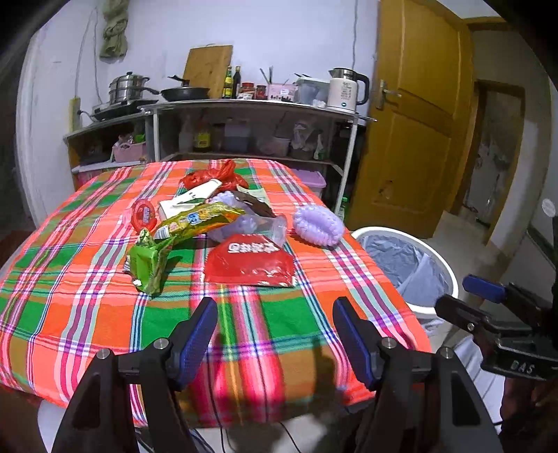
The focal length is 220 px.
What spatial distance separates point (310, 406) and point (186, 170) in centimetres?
52.3

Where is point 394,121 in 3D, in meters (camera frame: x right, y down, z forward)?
(0.671, -0.697, 0.940)

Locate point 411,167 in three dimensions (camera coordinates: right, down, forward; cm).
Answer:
(85.5, -48.5, 110.1)

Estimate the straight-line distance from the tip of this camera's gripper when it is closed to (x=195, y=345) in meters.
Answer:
0.062

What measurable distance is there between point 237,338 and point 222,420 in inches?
2.75

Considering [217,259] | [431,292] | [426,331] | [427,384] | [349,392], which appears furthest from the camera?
[431,292]

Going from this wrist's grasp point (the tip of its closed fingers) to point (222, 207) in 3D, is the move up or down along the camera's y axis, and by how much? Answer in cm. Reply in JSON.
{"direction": "up", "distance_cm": 7.4}

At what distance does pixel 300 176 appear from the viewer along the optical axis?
115.6 cm

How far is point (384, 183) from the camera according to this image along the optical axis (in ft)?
3.825

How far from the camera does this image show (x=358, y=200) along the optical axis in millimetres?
1233

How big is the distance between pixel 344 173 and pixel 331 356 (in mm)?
1042

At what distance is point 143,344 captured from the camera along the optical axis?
133mm

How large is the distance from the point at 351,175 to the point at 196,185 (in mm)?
1132

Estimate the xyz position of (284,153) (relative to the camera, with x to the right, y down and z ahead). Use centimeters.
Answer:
(4.9, -55.6, 124.7)

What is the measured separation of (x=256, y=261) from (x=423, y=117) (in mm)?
1381

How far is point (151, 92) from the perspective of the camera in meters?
0.798

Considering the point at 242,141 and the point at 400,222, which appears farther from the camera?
the point at 400,222

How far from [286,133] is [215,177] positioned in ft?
3.770

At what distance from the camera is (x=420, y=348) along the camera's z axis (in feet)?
0.531

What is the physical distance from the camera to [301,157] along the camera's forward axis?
4.082ft

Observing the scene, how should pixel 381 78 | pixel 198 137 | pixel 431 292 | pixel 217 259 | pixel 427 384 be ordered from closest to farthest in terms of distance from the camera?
pixel 427 384 < pixel 217 259 < pixel 431 292 < pixel 381 78 < pixel 198 137

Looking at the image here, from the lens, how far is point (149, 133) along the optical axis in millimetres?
848

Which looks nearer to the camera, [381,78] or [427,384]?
[427,384]

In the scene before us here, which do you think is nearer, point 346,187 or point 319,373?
point 319,373

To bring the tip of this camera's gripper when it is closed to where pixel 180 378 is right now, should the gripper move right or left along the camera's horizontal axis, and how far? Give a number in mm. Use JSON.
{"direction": "left", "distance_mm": 35}

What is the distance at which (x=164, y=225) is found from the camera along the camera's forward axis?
221mm

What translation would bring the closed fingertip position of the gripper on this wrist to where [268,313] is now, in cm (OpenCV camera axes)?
(-0.7, 2.6, 4.9)
